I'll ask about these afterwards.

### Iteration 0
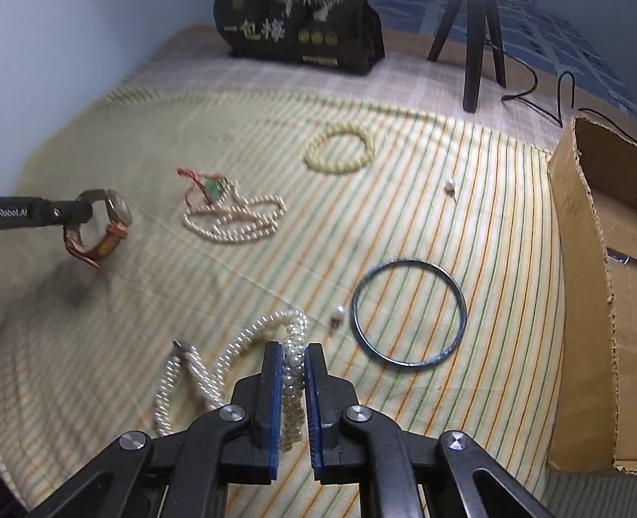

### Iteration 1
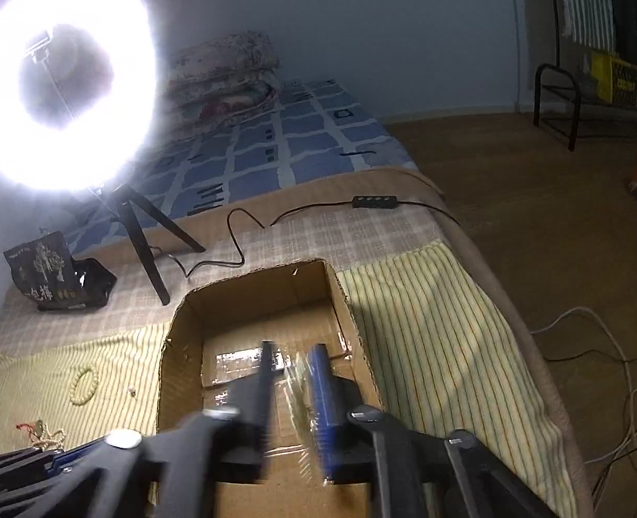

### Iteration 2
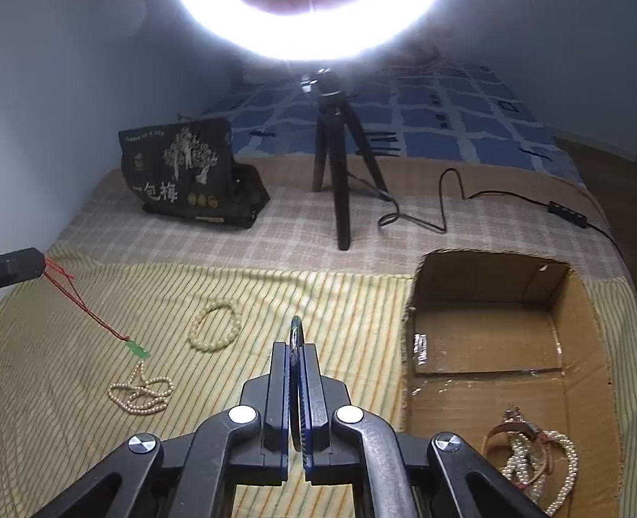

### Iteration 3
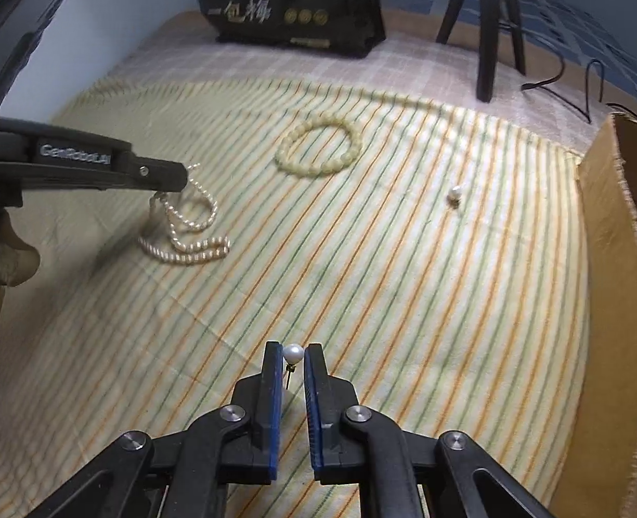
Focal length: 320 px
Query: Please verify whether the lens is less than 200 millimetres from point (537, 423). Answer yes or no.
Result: Yes.
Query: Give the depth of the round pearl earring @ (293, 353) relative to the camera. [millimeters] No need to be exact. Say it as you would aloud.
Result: One hundred sixteen millimetres.
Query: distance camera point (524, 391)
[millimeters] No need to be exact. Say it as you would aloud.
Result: One hundred twenty-three millimetres.
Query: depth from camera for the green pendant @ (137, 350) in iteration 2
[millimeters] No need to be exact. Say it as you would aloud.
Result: Three hundred two millimetres.
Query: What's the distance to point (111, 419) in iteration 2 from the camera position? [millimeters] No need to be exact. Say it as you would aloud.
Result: Two hundred forty-four millimetres.
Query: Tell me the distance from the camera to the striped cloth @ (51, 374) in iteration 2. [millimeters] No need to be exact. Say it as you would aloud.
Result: Two hundred seventy-six millimetres.
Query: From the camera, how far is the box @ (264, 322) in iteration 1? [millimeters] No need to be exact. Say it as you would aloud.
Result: Three hundred fifty-six millimetres.
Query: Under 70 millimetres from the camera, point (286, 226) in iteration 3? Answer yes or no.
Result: No.
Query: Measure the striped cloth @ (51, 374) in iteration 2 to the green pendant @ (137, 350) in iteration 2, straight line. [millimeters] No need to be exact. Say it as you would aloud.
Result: One hundred forty millimetres.
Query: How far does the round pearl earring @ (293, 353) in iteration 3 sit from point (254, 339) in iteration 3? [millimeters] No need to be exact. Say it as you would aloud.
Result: Forty-two millimetres.
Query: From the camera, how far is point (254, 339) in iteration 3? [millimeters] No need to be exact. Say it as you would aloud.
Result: One hundred fifty-two millimetres.
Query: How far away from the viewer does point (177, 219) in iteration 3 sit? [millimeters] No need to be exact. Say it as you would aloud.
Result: One hundred ninety-eight millimetres.
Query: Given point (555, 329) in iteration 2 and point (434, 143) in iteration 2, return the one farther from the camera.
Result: Point (434, 143) in iteration 2.
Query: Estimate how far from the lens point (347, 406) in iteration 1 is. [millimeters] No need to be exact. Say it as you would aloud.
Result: Seventy-nine millimetres.
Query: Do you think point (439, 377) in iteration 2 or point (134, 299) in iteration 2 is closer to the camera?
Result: Point (439, 377) in iteration 2.
